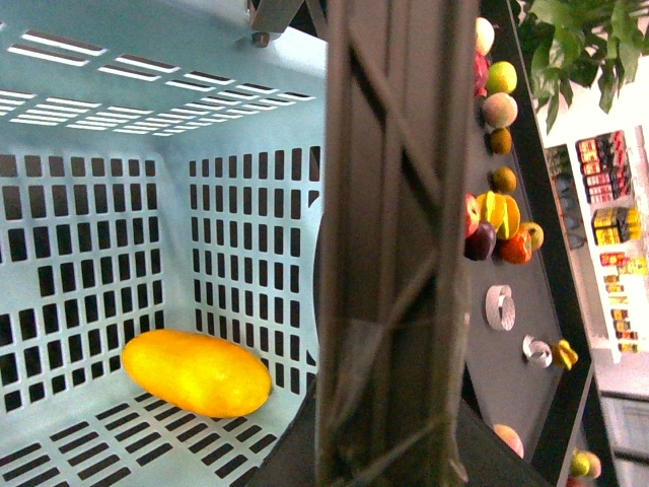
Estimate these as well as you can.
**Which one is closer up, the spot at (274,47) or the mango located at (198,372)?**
the spot at (274,47)

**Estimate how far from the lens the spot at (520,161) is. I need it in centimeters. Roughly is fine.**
about 114 cm

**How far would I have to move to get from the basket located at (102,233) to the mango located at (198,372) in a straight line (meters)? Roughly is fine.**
about 0.13 m

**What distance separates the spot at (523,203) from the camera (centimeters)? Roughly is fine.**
about 114 cm

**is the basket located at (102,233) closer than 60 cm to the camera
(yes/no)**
yes

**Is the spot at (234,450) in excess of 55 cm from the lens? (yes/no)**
no

